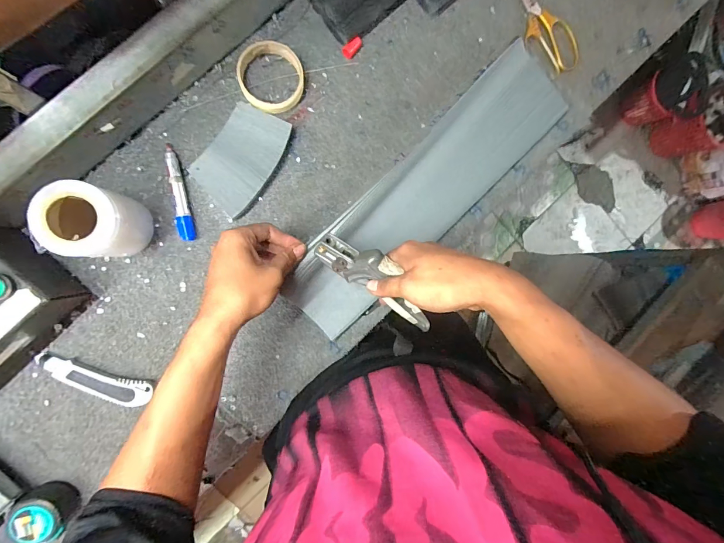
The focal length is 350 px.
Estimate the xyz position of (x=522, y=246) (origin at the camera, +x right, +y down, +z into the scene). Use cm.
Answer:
(71.0, -11.0, 155.2)

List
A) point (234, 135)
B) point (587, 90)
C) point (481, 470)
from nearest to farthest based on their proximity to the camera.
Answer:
1. point (481, 470)
2. point (234, 135)
3. point (587, 90)

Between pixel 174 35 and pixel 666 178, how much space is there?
1.983 meters

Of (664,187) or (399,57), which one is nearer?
(399,57)

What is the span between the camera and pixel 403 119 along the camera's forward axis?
52.2 centimetres

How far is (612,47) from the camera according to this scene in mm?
568

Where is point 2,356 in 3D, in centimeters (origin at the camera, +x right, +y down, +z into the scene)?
(-41.6, 9.8, 40.7)

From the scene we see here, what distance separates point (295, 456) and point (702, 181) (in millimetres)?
2014

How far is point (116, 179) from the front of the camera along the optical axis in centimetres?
45.9

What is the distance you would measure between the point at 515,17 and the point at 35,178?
26.78 inches

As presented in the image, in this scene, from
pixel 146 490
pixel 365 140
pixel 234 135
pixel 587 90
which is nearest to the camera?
pixel 146 490

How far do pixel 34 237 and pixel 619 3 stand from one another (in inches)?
34.30

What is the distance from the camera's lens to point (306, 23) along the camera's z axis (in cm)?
49.2

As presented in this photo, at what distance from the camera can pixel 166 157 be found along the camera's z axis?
1.499ft

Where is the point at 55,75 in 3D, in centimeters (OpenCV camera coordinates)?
(-35.1, -22.5, 40.4)

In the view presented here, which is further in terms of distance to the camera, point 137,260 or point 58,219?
point 137,260

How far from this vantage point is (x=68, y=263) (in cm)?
44.9

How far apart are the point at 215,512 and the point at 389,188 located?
51.3 cm

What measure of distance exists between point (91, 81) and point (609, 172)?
184.2 centimetres

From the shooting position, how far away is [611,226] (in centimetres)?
158.0

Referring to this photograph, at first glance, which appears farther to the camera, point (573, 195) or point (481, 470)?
point (573, 195)

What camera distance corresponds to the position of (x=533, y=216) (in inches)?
60.73

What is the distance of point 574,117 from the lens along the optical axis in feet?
1.861
